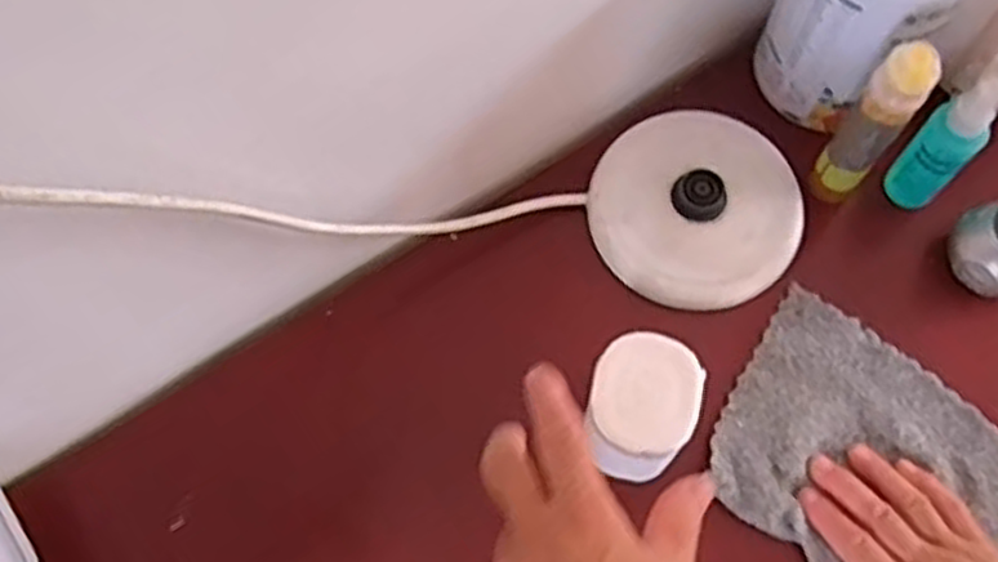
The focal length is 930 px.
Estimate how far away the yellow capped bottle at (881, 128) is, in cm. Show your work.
Opposite edges: (932, 45), (814, 195)
Actual span ≈ 11.8 cm
Span in the image = √((932 - 814)² + (195 - 45)²) = 191 px
Depth = focal length × actual span / span in the image = 930 × 11.8 / 191 = 57.5 cm
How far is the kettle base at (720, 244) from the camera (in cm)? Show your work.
Opposite edges: (586, 209), (804, 209)
Actual span ≈ 14.9 cm
Span in the image = 804 - 586 = 218 px
Depth = focal length × actual span / span in the image = 930 × 14.9 / 218 = 63.6 cm
